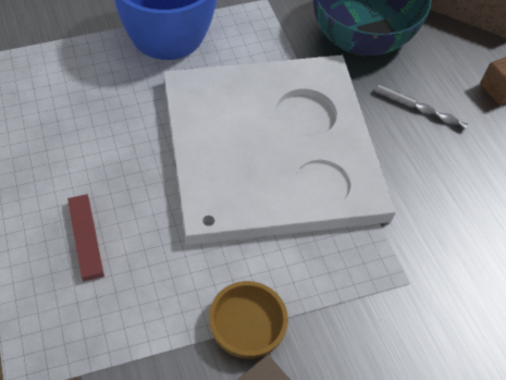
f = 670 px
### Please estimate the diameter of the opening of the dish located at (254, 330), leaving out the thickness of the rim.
About 4.9 centimeters

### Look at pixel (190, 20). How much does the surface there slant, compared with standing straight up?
About 4 deg

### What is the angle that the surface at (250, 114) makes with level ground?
About 0 deg

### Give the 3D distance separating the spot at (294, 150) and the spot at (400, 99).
About 12.0 centimeters

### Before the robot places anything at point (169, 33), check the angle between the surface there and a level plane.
About 83 deg

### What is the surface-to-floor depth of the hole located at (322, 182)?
About 0.3 centimeters

